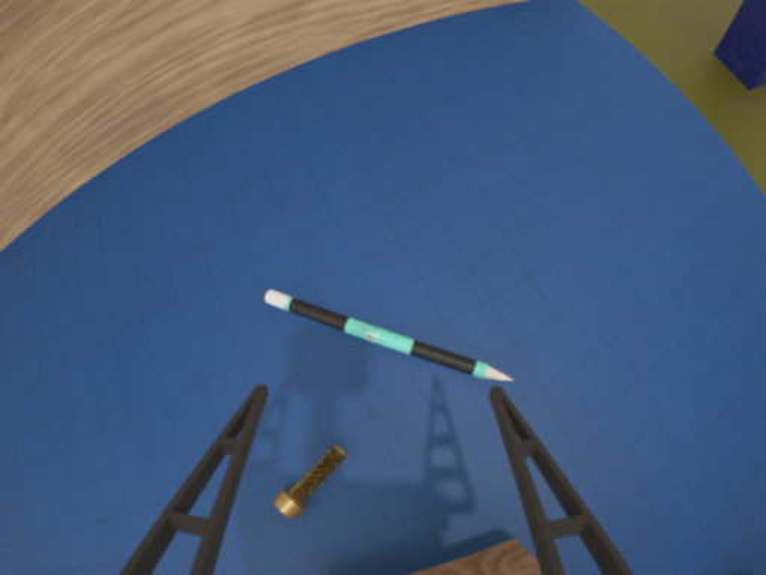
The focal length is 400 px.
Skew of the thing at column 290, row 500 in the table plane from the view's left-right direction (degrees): 48
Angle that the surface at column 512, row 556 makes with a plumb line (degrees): 0
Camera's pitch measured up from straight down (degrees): 20
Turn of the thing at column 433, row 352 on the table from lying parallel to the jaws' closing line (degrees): 20
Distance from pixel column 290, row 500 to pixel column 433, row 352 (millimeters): 105
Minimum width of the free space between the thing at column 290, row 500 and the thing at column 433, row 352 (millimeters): 57
